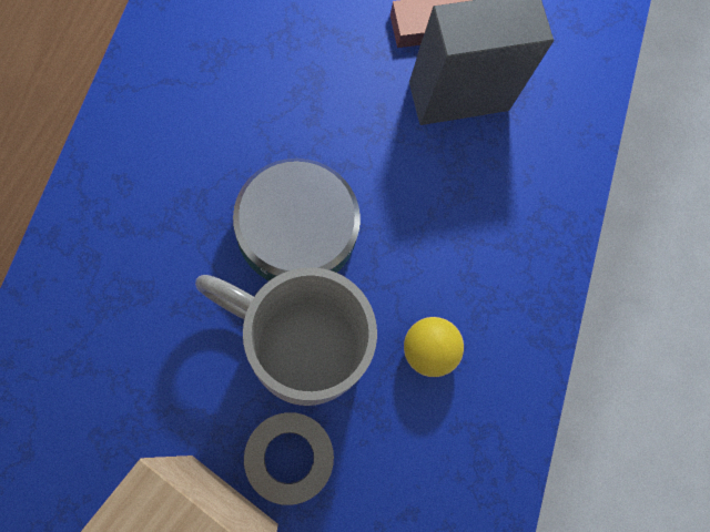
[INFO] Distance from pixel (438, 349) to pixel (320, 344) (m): 0.084
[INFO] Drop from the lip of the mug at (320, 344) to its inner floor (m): 0.069
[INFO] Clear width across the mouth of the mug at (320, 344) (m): 0.069
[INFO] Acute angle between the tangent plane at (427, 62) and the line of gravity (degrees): 0
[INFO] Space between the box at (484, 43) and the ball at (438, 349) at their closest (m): 0.150
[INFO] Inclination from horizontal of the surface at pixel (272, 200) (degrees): 0
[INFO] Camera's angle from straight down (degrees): 15
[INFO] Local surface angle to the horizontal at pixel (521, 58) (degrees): 90
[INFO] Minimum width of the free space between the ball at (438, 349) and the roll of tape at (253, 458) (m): 0.071
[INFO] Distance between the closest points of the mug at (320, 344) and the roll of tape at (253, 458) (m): 0.006
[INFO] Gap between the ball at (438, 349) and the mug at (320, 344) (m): 0.025
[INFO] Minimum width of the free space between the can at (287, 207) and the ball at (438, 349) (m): 0.063
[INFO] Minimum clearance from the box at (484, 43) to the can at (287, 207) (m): 0.081
